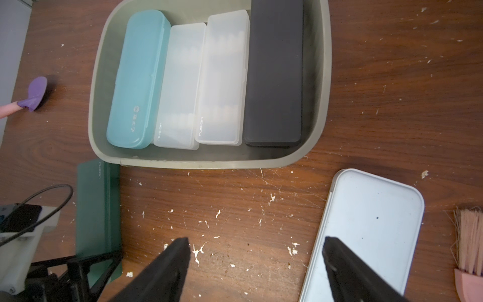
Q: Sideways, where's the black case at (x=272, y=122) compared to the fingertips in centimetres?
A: Right: 3.0 cm.
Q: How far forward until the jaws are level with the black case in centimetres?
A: 14.1 cm.
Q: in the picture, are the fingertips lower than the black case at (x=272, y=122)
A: Yes.
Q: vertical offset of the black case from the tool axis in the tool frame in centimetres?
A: Up: 2.5 cm.
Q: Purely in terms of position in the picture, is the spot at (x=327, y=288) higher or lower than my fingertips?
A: Lower.
